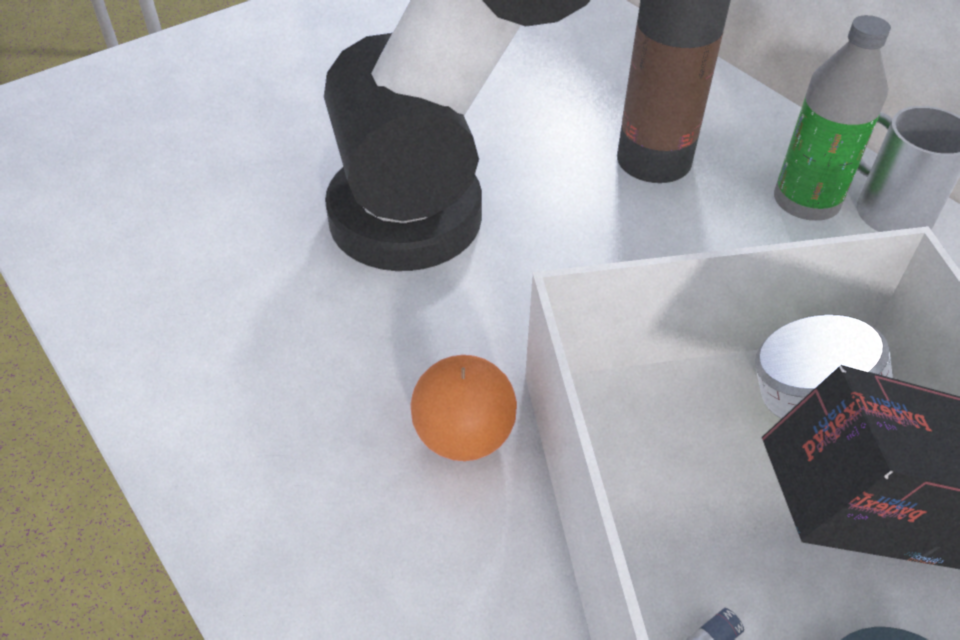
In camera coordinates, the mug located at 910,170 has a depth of 78.0 cm.
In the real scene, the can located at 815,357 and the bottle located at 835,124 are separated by 26.9 cm, point to point.
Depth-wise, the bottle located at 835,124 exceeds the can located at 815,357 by 17.0 cm.
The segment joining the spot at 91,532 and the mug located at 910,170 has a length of 125.8 cm.
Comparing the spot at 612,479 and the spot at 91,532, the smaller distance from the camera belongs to the spot at 612,479.
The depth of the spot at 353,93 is 72.5 cm.
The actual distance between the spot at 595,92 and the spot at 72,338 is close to 58.4 cm.
